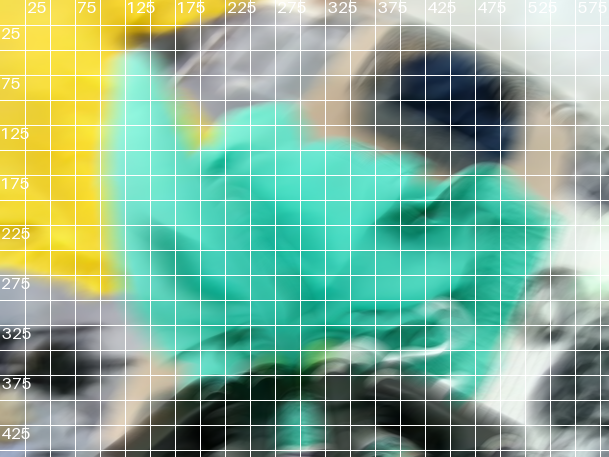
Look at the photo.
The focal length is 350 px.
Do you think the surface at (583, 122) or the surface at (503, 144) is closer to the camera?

The surface at (503, 144)

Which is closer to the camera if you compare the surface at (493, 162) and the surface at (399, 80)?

The surface at (493, 162)

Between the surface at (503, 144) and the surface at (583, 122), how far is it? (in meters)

About 1.647 meters

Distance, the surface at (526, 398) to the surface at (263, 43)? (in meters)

About 2.131 meters

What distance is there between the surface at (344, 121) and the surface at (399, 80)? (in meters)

About 0.166 meters

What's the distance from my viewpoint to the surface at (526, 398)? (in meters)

About 0.621 meters

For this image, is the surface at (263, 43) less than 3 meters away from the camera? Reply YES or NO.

YES

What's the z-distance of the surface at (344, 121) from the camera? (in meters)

About 0.693 meters

